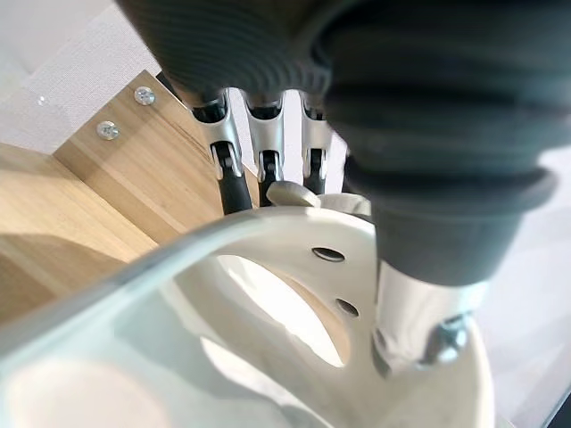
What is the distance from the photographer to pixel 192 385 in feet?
0.297

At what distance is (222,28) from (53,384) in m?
0.077

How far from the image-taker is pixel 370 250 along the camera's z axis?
8.0cm

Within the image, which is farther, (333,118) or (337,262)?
(337,262)

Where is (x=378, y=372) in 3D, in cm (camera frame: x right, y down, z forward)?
(3.3, 5.8, 10.4)

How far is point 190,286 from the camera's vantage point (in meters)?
0.108

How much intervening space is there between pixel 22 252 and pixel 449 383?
131 mm

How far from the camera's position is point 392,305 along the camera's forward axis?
72mm

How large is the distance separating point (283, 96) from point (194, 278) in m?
0.078

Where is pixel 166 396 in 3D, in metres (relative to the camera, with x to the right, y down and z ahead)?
(-0.037, 0.052, 0.080)

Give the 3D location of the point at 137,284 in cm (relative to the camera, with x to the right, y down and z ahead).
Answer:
(-4.5, 1.9, 7.8)

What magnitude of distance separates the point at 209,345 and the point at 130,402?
42mm

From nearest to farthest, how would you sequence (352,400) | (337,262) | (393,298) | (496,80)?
(496,80) < (393,298) < (337,262) < (352,400)

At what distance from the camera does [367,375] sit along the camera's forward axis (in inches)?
4.66

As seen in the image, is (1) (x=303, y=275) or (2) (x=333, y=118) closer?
(2) (x=333, y=118)

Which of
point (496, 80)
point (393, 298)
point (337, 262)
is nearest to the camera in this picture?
point (496, 80)

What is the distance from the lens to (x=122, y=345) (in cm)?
7.3

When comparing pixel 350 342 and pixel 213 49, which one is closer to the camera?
pixel 213 49

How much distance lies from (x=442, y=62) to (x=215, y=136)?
90 mm

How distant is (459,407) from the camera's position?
8.5cm

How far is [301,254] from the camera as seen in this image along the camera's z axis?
9.5cm

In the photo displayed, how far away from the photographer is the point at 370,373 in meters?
0.118
